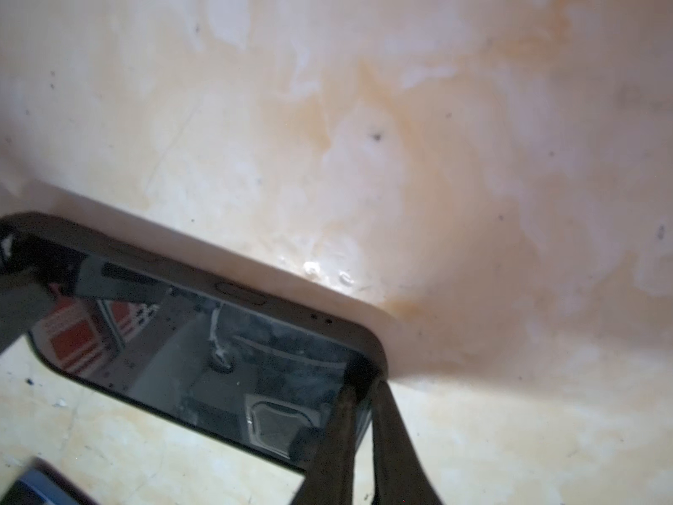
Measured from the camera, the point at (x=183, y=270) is 106 mm away.
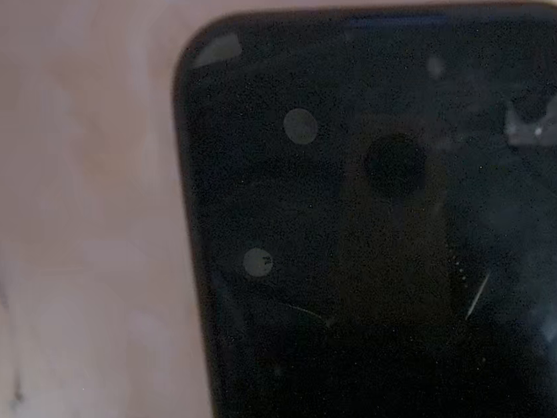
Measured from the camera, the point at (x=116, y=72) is 102 mm away.
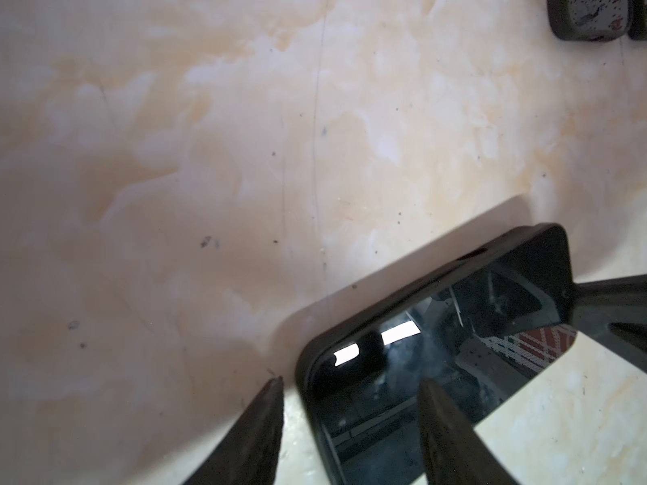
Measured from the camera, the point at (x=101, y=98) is 87 mm away.
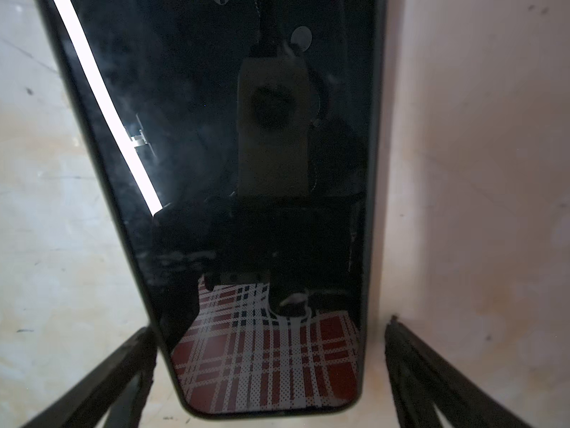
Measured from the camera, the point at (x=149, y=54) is 60 mm away.
